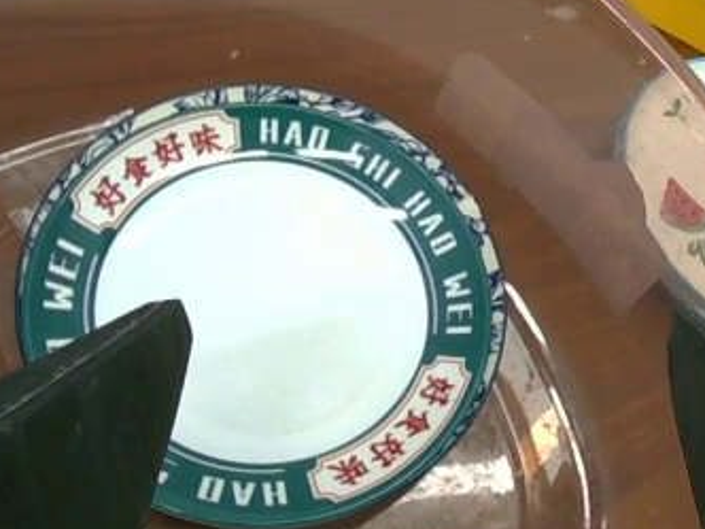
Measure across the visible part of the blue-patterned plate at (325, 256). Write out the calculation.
Real size ≈ 21.5 cm
Edge pixels: (115, 125), (423, 473)
Size in the image = √((423 − 115)² + (473 − 125)²) = 465 px
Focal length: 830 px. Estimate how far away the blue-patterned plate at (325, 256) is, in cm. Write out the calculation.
Depth = focal length × real size / size in the image = 830 × 21.5 / 465 = 38.4 cm
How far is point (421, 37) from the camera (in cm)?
40.8
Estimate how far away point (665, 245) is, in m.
0.358
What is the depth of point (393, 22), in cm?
40.9
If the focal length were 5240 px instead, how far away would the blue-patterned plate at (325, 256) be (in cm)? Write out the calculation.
Depth = focal length × real size / size in the image = 5240 × 21.5 / 465 = 242.3 cm
